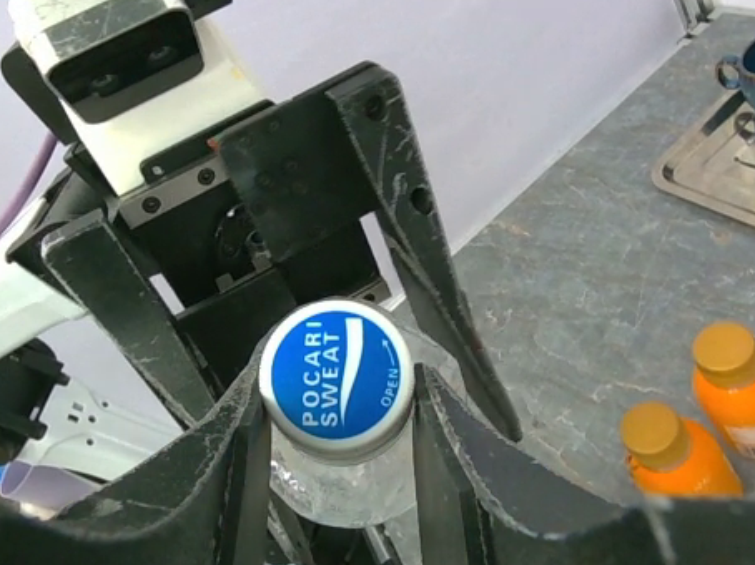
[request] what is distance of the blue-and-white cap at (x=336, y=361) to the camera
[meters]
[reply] about 0.123 meters
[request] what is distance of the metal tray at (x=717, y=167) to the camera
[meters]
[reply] about 0.671 meters
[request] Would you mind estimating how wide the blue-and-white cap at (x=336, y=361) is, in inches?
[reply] about 1.1 inches
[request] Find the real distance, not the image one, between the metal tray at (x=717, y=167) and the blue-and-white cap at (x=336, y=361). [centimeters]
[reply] about 68.2 centimeters
